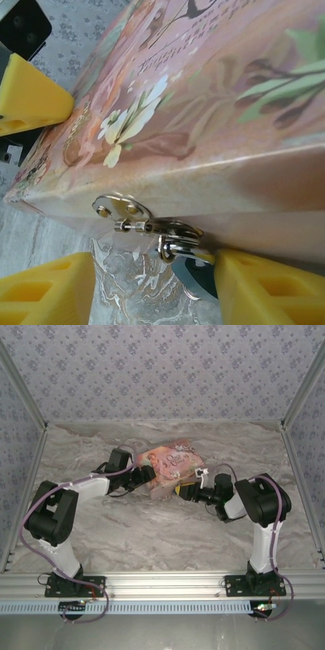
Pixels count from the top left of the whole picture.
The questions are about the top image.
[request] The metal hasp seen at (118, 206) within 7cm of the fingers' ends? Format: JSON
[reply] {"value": true}
